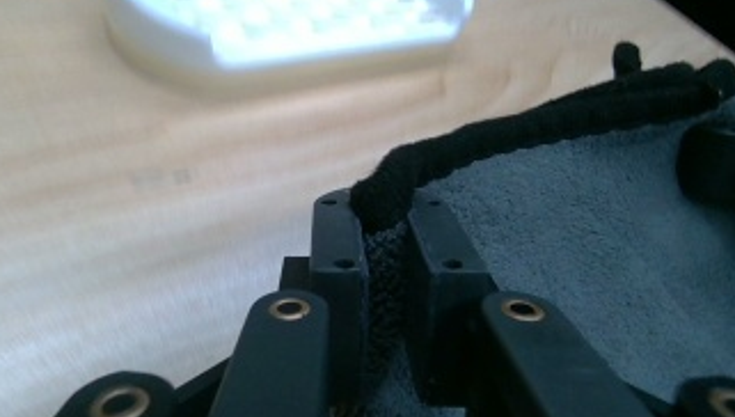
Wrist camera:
Q: For this photo, is the rack @ (289, 8) or point (585, 321) closer to the camera?
A: point (585, 321) B: the rack @ (289, 8)
A: A
Q: How far is point (200, 255) to the rack @ (289, 8)?
A: 0.19 m B: 0.31 m C: 0.12 m D: 0.07 m
A: C
Q: What's the distance between point (422, 312) and point (585, 321)?
A: 0.07 m B: 0.02 m C: 0.01 m D: 0.04 m
A: A
Q: What distance is there between point (422, 166) and point (662, 244)?
A: 0.09 m B: 0.05 m
A: A
Q: please estimate depth for point (694, 170)
A: 0.16 m B: 0.10 m
A: A
Q: Would you say point (422, 312) lies more than 0.04 m from where the camera is?
A: No B: Yes
A: B
Q: Straight-line distance, point (585, 246) to point (694, 170)?
A: 0.16 m B: 0.05 m C: 0.09 m D: 0.03 m
A: B
Q: Find the distance between point (422, 166) and the camera.
A: 0.22 m B: 0.11 m C: 0.06 m D: 0.03 m
A: B
